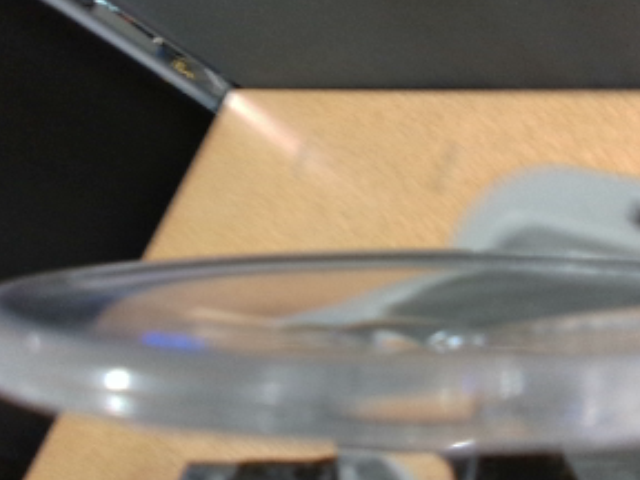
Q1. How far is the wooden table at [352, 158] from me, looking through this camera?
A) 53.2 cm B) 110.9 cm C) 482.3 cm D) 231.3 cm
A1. A

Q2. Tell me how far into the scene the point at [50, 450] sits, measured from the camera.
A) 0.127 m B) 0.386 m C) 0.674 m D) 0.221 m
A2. C

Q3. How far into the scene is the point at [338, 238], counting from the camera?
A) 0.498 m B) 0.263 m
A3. A

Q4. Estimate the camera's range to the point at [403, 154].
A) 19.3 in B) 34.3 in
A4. A

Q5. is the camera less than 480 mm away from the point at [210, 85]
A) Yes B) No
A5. B

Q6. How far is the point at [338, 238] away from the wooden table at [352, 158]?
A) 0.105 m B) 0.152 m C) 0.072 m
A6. C

